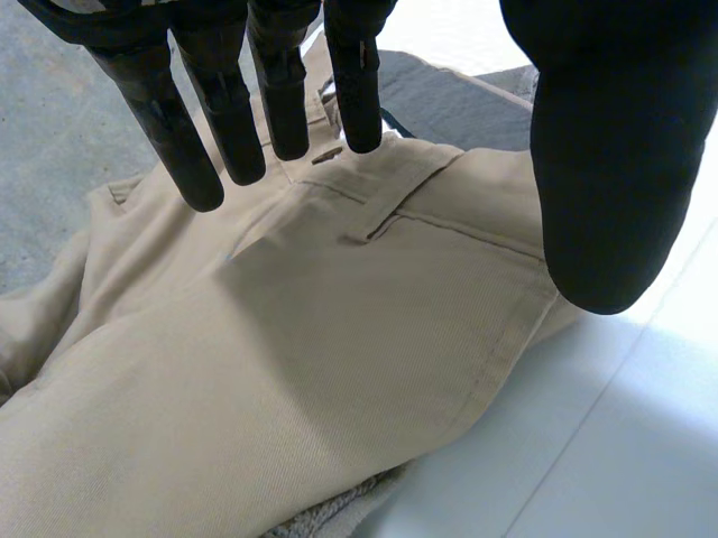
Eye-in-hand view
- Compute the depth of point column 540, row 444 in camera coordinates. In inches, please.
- Somewhere near 4.5 in.
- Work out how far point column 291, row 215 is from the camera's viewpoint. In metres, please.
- Point column 291, row 215 sits about 0.183 m away.
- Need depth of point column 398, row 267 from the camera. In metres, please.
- I'd estimate 0.139 m.
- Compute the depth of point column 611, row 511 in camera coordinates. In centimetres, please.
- 10.0 cm.
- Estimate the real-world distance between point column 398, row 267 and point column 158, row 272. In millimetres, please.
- My estimate is 163 mm.
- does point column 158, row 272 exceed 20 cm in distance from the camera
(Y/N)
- Y
